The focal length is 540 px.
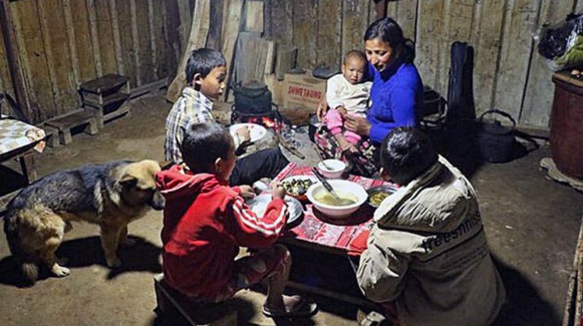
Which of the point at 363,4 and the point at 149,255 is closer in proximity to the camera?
the point at 149,255

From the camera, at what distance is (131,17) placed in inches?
292

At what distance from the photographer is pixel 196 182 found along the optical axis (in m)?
2.86

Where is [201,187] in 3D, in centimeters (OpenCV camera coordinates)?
(-48, 13, 288)

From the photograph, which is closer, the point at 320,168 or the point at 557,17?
the point at 320,168

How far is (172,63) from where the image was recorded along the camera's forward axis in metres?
8.19

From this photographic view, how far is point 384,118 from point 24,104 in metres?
4.32

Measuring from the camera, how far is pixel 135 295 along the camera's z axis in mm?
4020

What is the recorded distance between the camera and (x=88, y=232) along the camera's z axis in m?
4.77

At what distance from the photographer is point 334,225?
352cm

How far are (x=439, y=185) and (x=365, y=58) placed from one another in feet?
7.82

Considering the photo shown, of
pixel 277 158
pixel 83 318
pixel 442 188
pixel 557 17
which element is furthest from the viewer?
pixel 557 17

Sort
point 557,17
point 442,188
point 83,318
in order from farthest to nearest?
point 557,17
point 83,318
point 442,188

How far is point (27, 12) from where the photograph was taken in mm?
6185

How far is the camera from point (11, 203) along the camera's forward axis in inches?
156

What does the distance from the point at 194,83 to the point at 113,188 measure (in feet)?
3.14

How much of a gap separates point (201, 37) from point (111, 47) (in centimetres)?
122

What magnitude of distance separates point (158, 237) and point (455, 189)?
2.89 meters

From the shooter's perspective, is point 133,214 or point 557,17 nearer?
point 133,214

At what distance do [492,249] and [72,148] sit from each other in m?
4.76

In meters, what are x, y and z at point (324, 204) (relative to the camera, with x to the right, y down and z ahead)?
(0.21, 0.27, 3.50)

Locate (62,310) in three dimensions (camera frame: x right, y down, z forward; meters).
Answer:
(-1.65, 1.06, 3.87)

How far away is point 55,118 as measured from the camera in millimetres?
6653
